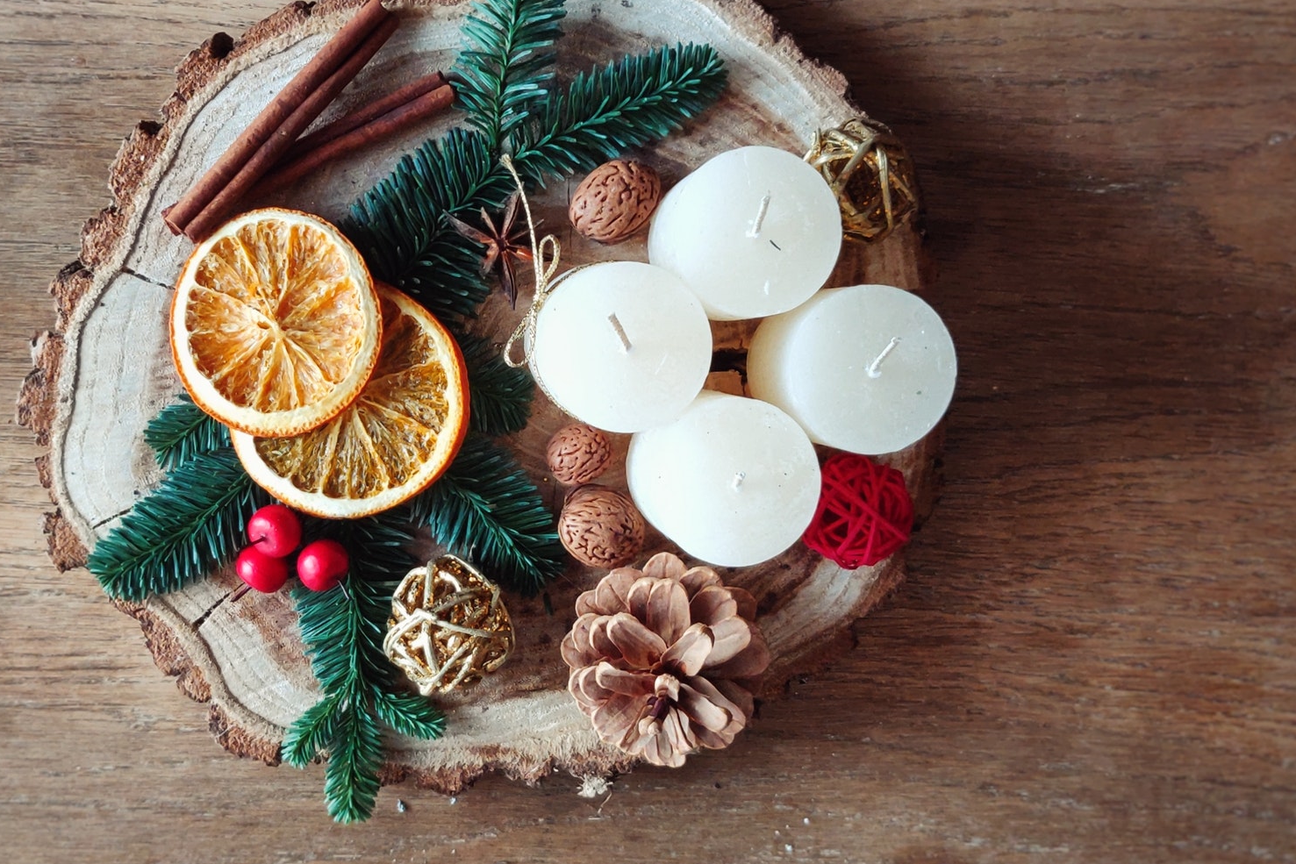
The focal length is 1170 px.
(1) Between the two, the dried orange slice seen at (375, 427) and the cinnamon stick seen at (275, 113), which is the larger?
Solution: The cinnamon stick is physically larger.
(2) How much is the width of the white candle seen at (857, 367)? I need it in millimetres. No need to be exact.
Solution: It measures about 61 mm.
(3) How far is the white candle seen at (857, 367) located from the dried orange slice seen at (375, 427)? I need it in millimetres. No need to be exact.
Solution: My estimate is 146 mm.
(4) Do you know how wide the cinnamon stick seen at (275, 113) is? I need it in millimetres. No need to be exact.
Solution: About 13 mm across.
